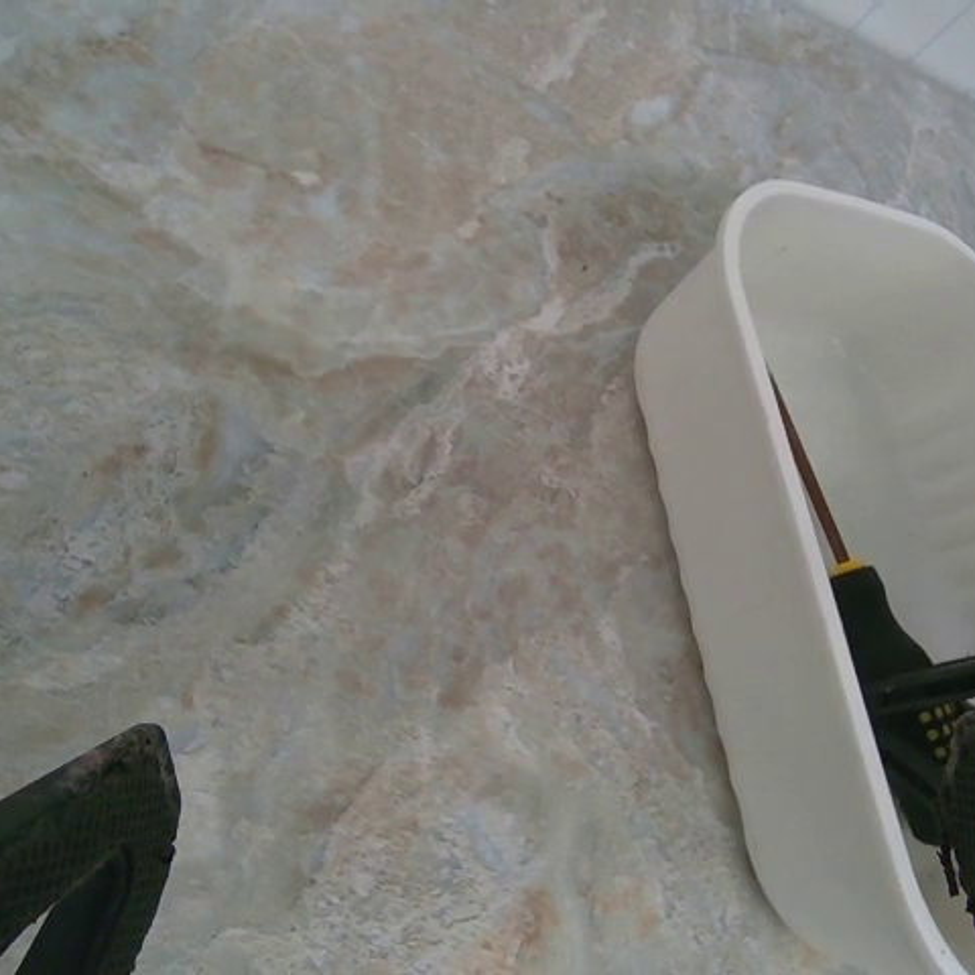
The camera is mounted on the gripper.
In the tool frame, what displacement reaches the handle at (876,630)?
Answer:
right 10.6 centimetres, down 8.8 centimetres, forward 14.1 centimetres
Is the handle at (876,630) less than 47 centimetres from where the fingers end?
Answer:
yes
